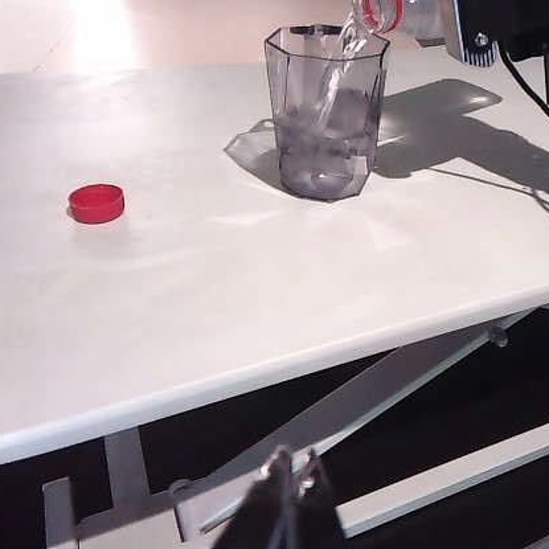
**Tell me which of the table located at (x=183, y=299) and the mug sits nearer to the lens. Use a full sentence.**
Depth-wise, of the table and the mug, the nearer is the table.

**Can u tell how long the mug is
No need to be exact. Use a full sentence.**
The actual length of the mug is close to 5 in.

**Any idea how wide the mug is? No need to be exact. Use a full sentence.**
To grasp the mug, the gripper must open about 3 in.

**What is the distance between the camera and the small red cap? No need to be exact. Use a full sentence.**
The camera's distance to the small red cap comes out to 15 in.

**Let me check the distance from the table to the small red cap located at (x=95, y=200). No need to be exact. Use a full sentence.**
Going straight from the table to the small red cap covers 4 in.

